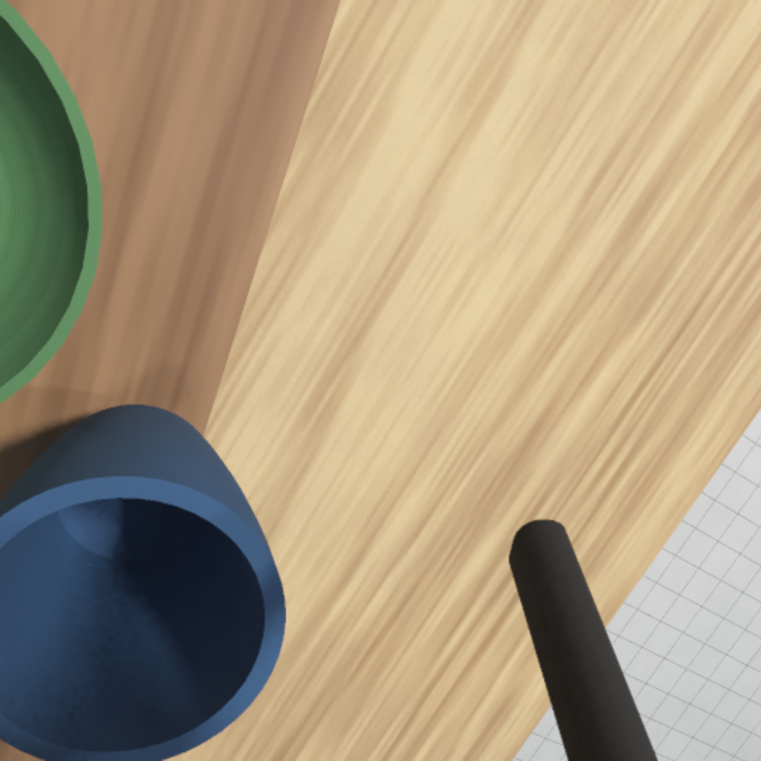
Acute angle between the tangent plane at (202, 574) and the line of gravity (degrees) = 9
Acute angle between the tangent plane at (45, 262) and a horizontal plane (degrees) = 48
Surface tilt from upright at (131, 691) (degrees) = 4
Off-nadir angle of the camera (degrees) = 23
